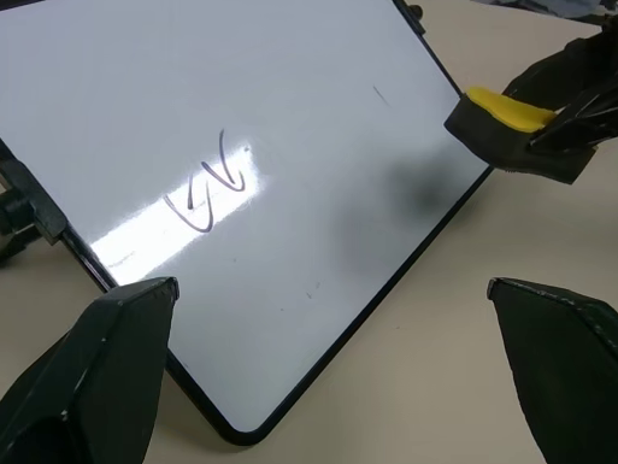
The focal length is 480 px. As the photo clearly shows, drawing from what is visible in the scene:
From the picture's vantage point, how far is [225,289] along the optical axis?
0.203 m

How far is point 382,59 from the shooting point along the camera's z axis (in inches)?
12.60

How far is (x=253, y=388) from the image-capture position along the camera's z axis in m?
0.194

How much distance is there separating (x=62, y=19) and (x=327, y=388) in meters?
0.204

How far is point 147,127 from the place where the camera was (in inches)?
8.23

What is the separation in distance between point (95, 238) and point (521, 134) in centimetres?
17.5

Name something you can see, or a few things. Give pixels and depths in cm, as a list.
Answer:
- short faint stroke [380,94]: 30.6 cm

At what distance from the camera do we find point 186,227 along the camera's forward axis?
0.203 metres

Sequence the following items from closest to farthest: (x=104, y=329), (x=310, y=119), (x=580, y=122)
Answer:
(x=104, y=329)
(x=580, y=122)
(x=310, y=119)

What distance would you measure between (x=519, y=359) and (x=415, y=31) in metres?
0.314

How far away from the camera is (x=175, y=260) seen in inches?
7.69

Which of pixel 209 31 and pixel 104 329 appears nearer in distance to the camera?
pixel 104 329

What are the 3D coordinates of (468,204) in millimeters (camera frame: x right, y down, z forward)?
(109, -19, 330)

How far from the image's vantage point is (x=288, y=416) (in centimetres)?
20.8

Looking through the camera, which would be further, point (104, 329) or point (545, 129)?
point (545, 129)

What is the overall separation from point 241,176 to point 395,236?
0.096 metres

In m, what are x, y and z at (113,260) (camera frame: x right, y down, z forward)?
(-0.076, 0.011, 0.182)

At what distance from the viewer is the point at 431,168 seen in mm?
308
